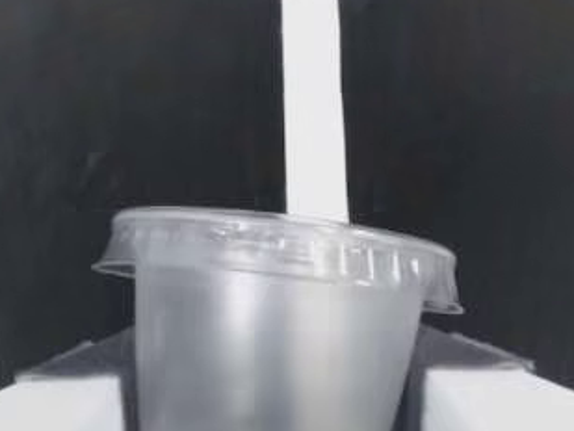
For this image, is the spot at pixel column 192, row 199 less than 31 centimeters away from the camera?
Options: Yes | No
Answer:
Yes
The spot at pixel column 554, row 222 is how far from the camera?
Options: 71.1 centimeters | 35.0 centimeters | 8.4 centimeters | 17.2 centimeters
Answer:
17.2 centimeters
Find the depth of the spot at pixel column 0, row 13.
Options: 19.0 centimeters | 34.4 centimeters
Answer:
19.0 centimeters
